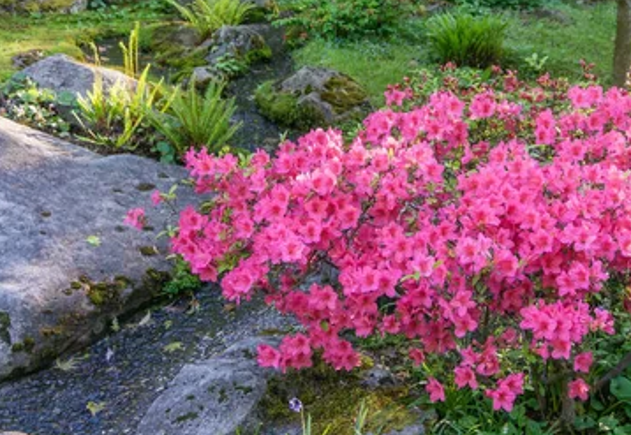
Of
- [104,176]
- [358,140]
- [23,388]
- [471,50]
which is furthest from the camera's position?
[471,50]

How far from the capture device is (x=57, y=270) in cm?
398

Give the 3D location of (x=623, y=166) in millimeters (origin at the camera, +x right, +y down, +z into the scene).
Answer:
(1077, -177, 2789)

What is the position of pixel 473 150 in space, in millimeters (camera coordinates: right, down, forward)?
(627, -266, 3210)

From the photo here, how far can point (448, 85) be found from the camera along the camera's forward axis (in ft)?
14.6

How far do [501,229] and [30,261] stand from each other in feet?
8.13

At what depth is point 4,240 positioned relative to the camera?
159 inches

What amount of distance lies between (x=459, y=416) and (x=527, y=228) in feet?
3.14

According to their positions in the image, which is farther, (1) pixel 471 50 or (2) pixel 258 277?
(1) pixel 471 50

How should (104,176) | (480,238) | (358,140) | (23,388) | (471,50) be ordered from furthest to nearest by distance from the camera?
(471,50) → (104,176) → (23,388) → (358,140) → (480,238)

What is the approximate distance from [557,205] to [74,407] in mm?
2225

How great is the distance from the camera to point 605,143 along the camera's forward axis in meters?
2.85

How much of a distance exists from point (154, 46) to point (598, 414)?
20.6 feet

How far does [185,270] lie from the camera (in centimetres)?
430

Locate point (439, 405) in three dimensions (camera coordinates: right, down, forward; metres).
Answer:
(0.46, 0.69, 3.02)

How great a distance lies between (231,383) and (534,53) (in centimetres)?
485

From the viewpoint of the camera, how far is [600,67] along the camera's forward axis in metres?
7.20

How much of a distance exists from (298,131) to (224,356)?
2.96 meters

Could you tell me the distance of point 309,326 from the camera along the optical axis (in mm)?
2849

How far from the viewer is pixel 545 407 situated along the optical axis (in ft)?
9.54

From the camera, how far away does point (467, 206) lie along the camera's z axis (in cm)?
242

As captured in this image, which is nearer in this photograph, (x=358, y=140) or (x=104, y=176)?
(x=358, y=140)

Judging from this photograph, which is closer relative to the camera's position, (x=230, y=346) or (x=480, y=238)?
(x=480, y=238)
